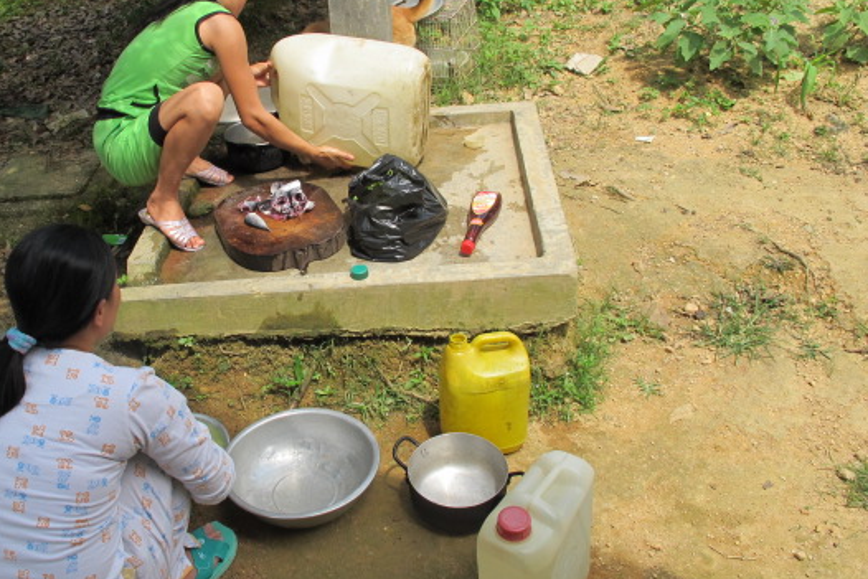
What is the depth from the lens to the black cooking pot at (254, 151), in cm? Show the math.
Opposite edges: (224, 128), (283, 165)
Actual size across the view ≈ 36.3 cm
Apparent size = sqrt((283 - 224)^2 + (165 - 128)^2) = 70 px
Focal length ≈ 790 px
Depth = focal length * actual size / apparent size = 790 * 36.3 / 70 = 409.7 cm
